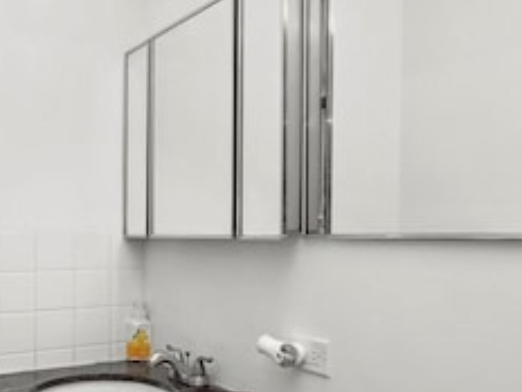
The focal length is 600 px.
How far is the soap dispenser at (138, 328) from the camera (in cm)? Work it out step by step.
Opposite edges: (139, 303), (138, 362)
Actual span ≈ 18.7 cm
Span in pixels = √((139 - 138)² + (362 - 303)²) = 59 px
Distance = focal length · actual span / span in pixels = 600 · 18.7 / 59 = 190.2 cm
